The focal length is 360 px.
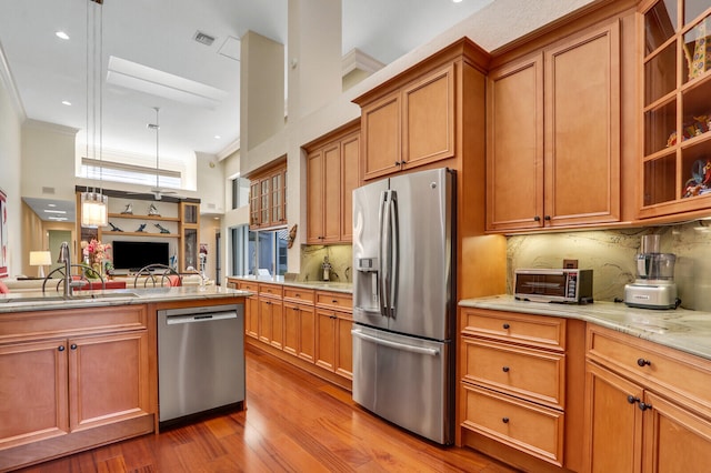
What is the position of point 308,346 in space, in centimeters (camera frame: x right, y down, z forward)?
(-48, 112, 361)

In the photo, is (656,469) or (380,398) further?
(380,398)

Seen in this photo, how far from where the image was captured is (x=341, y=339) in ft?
10.5

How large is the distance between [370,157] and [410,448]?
2137mm

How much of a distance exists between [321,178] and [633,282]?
3.04 m

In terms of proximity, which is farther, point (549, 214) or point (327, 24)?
point (327, 24)

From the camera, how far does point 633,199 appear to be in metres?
1.88

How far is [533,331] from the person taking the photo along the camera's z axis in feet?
6.39

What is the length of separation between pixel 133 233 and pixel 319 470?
906 centimetres

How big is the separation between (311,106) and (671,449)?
4259mm

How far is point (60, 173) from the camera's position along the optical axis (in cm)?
832

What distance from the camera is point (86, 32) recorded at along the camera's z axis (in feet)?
16.3

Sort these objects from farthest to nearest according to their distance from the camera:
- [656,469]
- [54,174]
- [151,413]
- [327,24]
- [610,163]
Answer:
1. [54,174]
2. [327,24]
3. [151,413]
4. [610,163]
5. [656,469]

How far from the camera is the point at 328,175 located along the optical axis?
405 cm

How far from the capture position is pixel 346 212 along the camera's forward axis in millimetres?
3785

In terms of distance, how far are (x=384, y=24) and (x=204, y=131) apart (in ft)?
19.0

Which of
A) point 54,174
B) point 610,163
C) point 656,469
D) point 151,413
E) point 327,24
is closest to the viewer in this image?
point 656,469

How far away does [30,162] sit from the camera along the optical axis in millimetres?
7992

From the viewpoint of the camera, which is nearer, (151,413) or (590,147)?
(590,147)

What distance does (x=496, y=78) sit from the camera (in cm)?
245

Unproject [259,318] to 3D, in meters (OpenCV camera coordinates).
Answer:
(-1.23, 1.05, 4.57)

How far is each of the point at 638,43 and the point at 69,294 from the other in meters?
3.81

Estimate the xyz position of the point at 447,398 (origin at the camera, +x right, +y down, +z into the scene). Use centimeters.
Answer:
(58, 103, 226)
